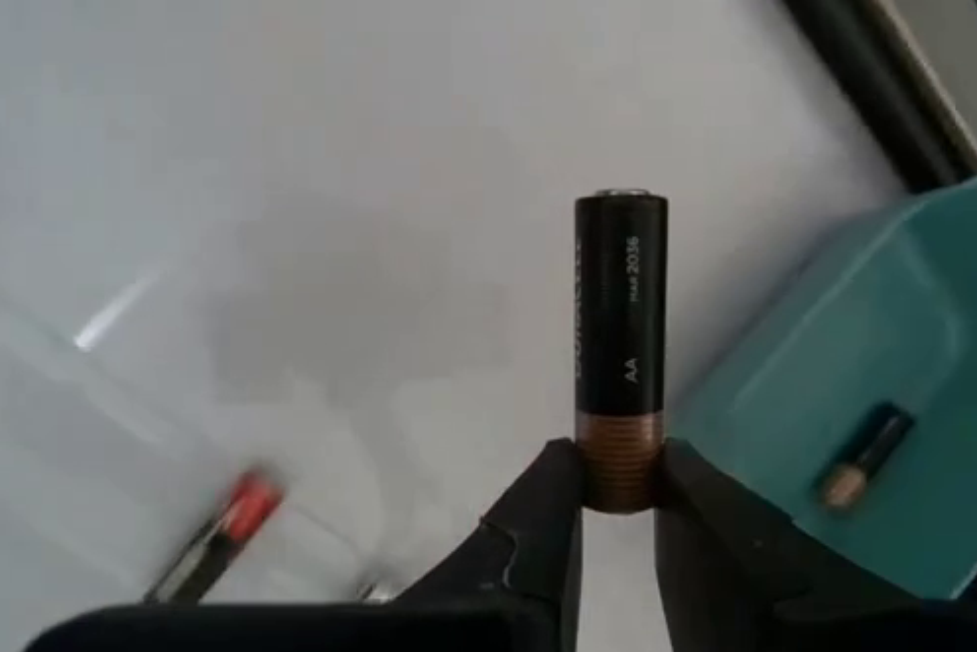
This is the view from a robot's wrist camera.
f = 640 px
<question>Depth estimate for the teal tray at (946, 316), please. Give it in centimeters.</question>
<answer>27.5cm</answer>
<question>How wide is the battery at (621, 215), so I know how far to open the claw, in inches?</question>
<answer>0.5in</answer>
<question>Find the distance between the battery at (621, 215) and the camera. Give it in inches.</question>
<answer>3.9in</answer>
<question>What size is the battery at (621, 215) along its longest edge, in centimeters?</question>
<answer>5.1cm</answer>
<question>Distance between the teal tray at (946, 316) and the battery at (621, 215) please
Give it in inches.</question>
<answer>9.3in</answer>
